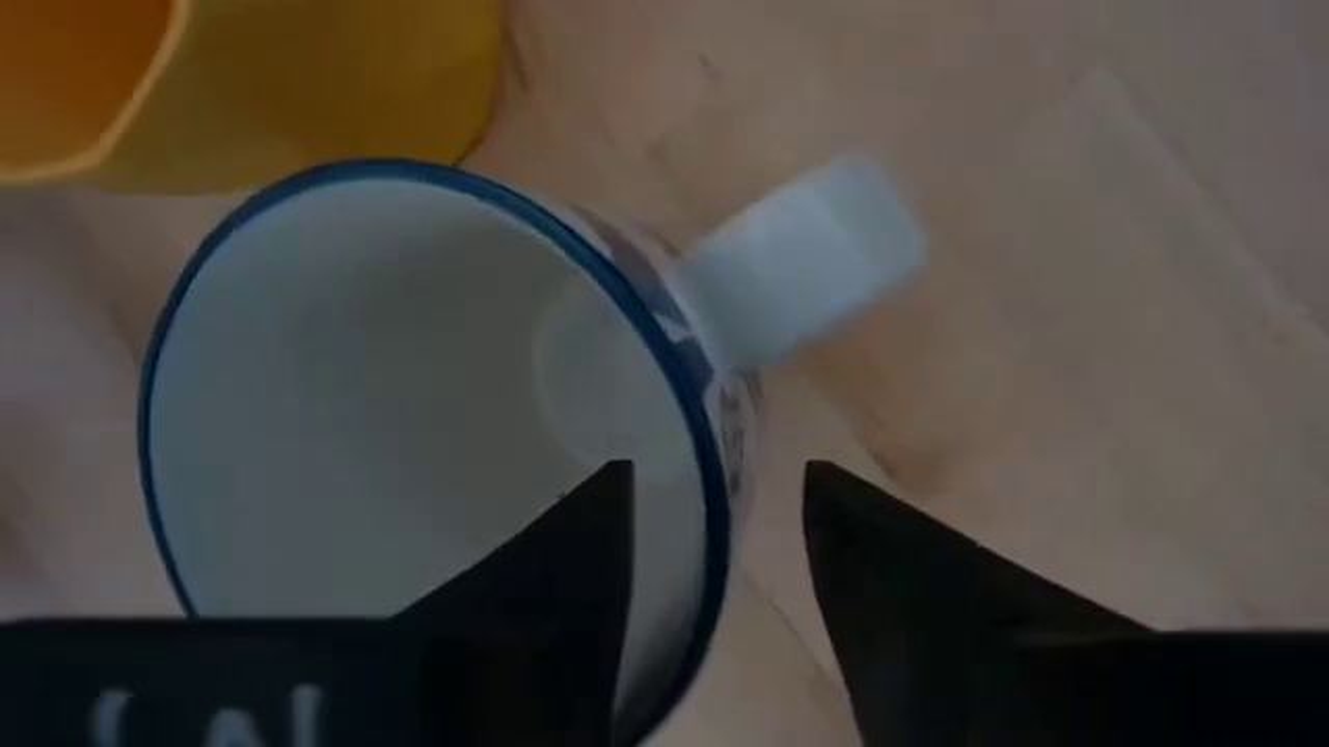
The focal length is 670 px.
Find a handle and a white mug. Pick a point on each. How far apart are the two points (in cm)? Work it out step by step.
Handle: pixel (819, 250), depth ~ 7.5 cm
White mug: pixel (324, 416), depth ~ 11.5 cm
Gap across the image ~ 7.9 cm
Depth gap = 11.5 - 7.5 = 4.0 cm
Total distance = sqrt(gap across the image**2 + depth gap**2) = sqrt(7.9**2 + 4.0**2) = 8.9 cm
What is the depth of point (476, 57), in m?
0.17
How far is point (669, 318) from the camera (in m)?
0.07
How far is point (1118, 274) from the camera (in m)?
0.15
